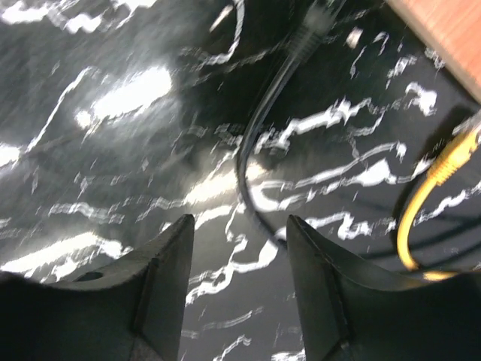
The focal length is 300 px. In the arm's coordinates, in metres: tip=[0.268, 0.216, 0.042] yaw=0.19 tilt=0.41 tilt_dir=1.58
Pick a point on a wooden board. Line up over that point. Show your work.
Wooden board: at (446, 24)
Where the gripper would land: (236, 190)
Offset right in the picture ≈ 0.096 m
Offset up in the picture ≈ 0.090 m
Picture right, in the arm's axes = (cos(yaw), sin(yaw)) = (cos(0.19), sin(0.19)) = (0.982, 0.189)
Picture up, in the arm's axes = (-sin(yaw), cos(yaw)) = (-0.189, 0.982)
Move = offset right · picture right + offset up · picture up = 0.096 · (0.982, 0.189) + 0.090 · (-0.189, 0.982) = (0.077, 0.107) m
New position = tip + move = (0.268, 0.216) + (0.077, 0.107) = (0.345, 0.323) m
Length of the move = √(0.077² + 0.107²) = 0.132 m
Lined up before the move (within 0.02 m)? 0.132 ≥ 0.02, so no
